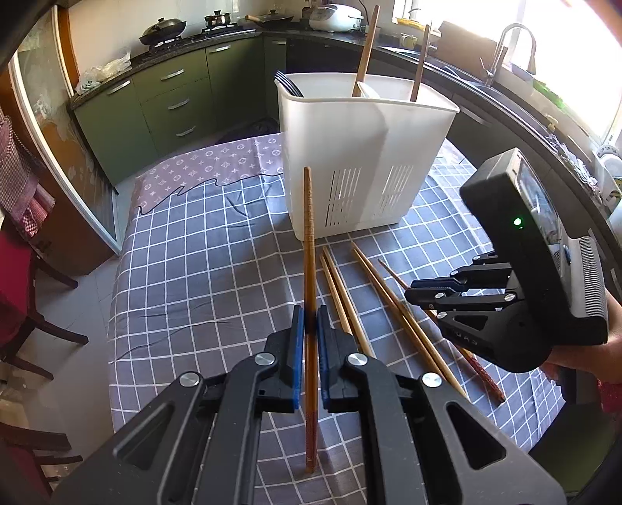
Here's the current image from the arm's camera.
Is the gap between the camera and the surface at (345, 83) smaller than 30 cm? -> yes
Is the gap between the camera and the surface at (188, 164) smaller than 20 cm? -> no
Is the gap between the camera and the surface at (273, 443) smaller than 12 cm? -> no
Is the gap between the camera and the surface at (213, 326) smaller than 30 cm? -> yes
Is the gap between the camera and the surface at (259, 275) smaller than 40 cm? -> yes
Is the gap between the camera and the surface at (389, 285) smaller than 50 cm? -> yes
